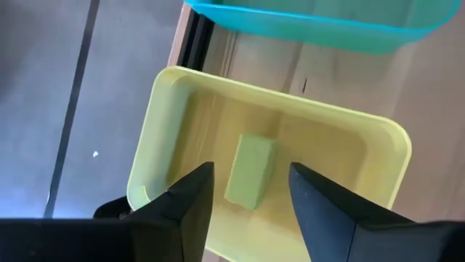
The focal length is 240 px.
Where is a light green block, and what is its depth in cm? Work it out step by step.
Pixel: (249, 177)
Edges: (242, 205), (260, 136)
Apparent span = sqrt((260 - 242)^2 + (205 - 136)^2) = 71 px
True span ≈ 6.2 cm
Distance = focal length * true span / apparent span = 240 * 6.2 / 71 = 21.0 cm
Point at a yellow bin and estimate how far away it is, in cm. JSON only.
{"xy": [207, 108], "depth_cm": 24.4}
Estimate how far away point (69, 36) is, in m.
1.483
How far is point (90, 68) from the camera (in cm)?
142.1
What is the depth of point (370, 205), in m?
0.067
